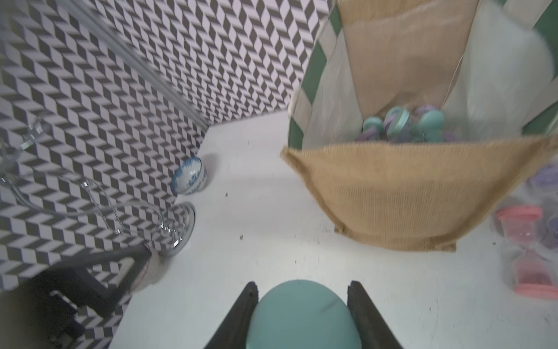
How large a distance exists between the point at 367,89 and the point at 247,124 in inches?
14.96

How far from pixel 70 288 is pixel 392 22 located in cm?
45.1

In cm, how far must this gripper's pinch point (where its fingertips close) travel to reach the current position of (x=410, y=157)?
12.0

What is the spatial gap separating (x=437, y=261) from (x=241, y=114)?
63.6 cm

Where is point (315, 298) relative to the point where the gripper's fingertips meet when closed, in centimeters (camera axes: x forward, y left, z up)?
(-1.8, -0.7, 0.7)

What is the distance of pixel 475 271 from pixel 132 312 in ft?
2.273

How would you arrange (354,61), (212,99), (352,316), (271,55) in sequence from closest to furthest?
1. (352,316)
2. (354,61)
3. (271,55)
4. (212,99)

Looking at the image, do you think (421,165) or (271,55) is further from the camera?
(271,55)

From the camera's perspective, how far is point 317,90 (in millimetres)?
247

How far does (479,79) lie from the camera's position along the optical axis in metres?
0.245

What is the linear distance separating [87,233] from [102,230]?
2.9cm

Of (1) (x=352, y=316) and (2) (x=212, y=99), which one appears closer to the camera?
(1) (x=352, y=316)

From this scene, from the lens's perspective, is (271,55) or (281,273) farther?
(271,55)

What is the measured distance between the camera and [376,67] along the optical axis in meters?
0.321

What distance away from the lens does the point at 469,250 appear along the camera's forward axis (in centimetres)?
26.4

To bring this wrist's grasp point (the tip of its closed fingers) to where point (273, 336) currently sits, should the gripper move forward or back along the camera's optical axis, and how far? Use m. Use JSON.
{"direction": "back", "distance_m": 0.026}

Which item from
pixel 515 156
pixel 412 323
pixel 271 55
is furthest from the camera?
pixel 271 55

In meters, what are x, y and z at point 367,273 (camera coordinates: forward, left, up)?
(0.299, -0.128, -0.136)

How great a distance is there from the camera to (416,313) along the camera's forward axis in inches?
10.11

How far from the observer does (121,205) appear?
55.2cm

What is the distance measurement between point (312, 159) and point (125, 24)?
650mm

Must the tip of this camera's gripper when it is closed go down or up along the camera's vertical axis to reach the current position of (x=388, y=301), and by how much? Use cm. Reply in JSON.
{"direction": "down", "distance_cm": 11.0}

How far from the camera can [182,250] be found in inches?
19.60

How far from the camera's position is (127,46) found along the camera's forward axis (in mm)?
550

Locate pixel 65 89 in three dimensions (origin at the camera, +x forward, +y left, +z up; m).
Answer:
(0.465, 0.523, 0.196)

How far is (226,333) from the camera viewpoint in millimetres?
63

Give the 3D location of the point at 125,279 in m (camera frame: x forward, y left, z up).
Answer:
(0.185, 0.151, -0.090)
